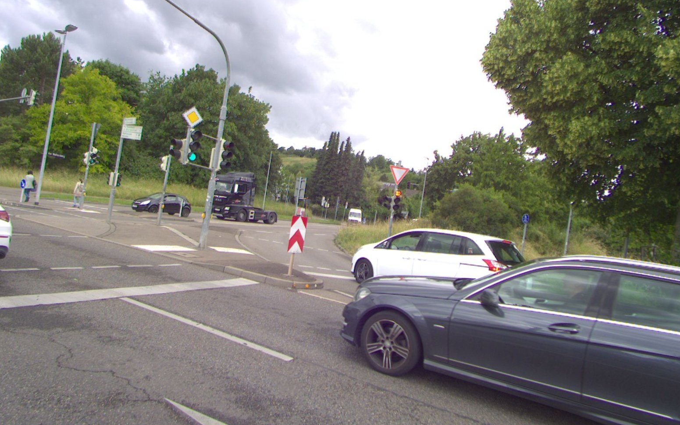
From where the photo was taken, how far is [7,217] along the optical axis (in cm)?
548

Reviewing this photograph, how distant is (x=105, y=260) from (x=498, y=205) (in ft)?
76.4

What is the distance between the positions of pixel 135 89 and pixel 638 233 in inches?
2592

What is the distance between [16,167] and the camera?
4394 cm

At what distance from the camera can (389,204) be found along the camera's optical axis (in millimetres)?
80278

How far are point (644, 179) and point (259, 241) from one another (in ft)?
44.2

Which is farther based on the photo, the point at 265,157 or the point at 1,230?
the point at 265,157

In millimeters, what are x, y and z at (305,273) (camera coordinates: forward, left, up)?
(10136, 822, -1365)

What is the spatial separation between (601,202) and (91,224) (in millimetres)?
15807

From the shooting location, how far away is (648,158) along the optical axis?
9790 mm

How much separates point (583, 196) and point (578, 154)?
3104mm

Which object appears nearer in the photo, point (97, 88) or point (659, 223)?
point (659, 223)

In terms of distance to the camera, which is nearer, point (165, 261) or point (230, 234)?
point (165, 261)

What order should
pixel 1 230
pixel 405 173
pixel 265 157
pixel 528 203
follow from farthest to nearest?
pixel 265 157, pixel 528 203, pixel 405 173, pixel 1 230

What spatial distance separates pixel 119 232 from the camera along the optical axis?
44.7 feet

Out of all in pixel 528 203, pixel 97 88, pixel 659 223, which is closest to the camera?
pixel 659 223

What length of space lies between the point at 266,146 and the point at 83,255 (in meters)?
68.1

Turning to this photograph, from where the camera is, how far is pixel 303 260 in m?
14.3

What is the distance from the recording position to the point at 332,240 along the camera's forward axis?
85.3ft

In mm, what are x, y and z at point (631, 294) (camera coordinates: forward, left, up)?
(3599, -2360, -639)

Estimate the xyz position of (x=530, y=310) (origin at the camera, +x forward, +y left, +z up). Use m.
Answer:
(3.95, -1.70, -0.84)

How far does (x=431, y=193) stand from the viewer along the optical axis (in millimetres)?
45794

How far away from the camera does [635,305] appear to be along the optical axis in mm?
3591
